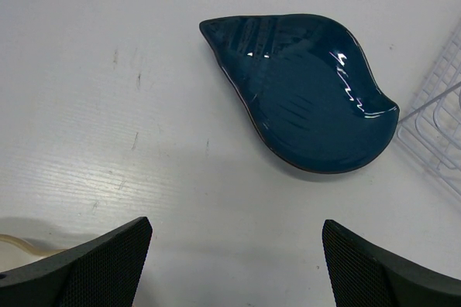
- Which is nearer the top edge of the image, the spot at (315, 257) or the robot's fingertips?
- The robot's fingertips
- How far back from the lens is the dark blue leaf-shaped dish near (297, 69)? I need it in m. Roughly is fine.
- 0.31m
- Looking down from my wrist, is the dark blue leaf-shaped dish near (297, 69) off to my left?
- No
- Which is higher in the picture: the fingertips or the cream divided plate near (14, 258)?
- The fingertips
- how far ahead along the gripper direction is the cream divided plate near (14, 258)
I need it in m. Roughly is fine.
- 0.02m
